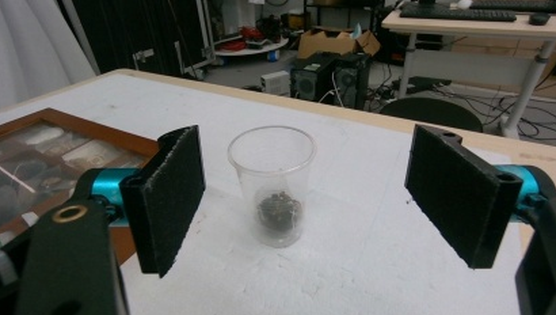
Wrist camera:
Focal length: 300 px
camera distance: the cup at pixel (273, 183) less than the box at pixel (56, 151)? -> Yes
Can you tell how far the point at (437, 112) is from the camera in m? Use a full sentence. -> Seen from the camera, the point at (437, 112) lies at a depth of 0.965 m.
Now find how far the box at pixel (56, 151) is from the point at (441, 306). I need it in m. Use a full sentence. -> The point at (441, 306) and the box at pixel (56, 151) are 0.401 m apart.
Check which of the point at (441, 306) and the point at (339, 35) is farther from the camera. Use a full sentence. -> Given the point at (441, 306) and the point at (339, 35), the farther one from the lens is the point at (339, 35).
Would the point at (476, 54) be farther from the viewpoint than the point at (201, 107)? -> Yes
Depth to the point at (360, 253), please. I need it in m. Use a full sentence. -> The point at (360, 253) has a depth from the camera of 0.260 m.
